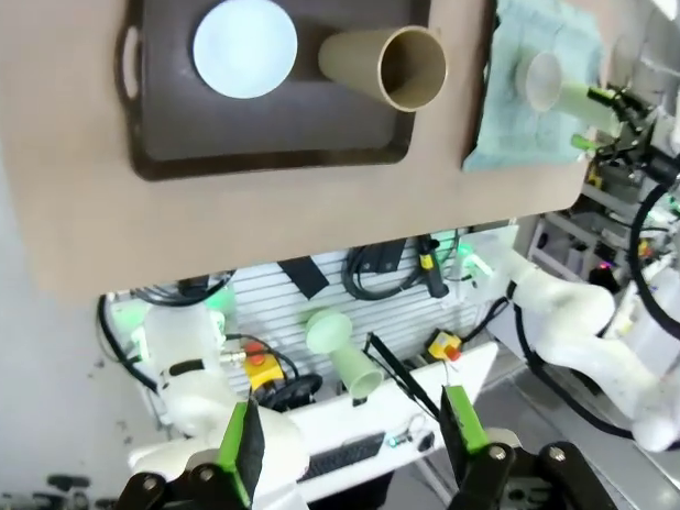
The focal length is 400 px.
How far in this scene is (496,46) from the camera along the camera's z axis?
57.0cm

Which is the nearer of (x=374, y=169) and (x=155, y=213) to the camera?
(x=155, y=213)

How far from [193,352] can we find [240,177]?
0.969 feet

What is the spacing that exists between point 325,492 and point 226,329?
903 mm

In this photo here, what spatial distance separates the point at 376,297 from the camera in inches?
37.57

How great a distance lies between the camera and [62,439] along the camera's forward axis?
1.59 metres

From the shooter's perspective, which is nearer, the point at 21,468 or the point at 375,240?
the point at 375,240

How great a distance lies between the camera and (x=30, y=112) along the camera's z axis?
338mm

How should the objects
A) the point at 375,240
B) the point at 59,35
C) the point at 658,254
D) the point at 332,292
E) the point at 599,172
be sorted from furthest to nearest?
the point at 599,172, the point at 658,254, the point at 332,292, the point at 375,240, the point at 59,35

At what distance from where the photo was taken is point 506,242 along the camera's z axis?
109.4cm

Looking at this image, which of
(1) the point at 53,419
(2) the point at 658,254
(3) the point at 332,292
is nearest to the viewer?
(3) the point at 332,292

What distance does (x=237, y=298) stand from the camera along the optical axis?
0.78 meters

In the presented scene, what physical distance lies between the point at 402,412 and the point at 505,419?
273.7cm

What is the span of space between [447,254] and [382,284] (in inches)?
7.87

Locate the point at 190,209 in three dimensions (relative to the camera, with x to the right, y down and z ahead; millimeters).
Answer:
(-196, -61, 500)

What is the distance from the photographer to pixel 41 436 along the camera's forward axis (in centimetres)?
151.2

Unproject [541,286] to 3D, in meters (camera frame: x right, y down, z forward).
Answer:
(0.494, 0.075, 0.891)

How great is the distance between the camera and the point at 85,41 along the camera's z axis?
0.33 meters

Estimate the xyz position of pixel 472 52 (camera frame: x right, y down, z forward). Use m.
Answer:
(0.218, -0.334, 0.575)

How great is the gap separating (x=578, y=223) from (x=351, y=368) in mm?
2093

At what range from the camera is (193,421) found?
1.728 ft

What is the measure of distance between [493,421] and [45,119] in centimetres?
387.3

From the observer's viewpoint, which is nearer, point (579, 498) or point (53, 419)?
point (579, 498)
